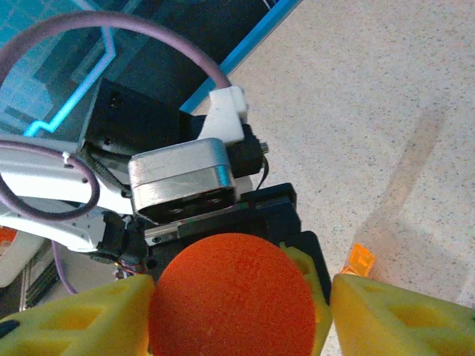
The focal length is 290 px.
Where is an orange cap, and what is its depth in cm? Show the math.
Pixel: (231, 296)
Endpoints: (154, 294), (310, 294)
Apparent size = 310 - 154 = 156 px
Physical size ~ 4.4 cm
Depth = focal length * physical size / apparent size = 290 * 4.4 / 156 = 8.2 cm
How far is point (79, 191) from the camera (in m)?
0.298
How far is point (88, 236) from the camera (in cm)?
48.5
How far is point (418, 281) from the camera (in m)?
0.334
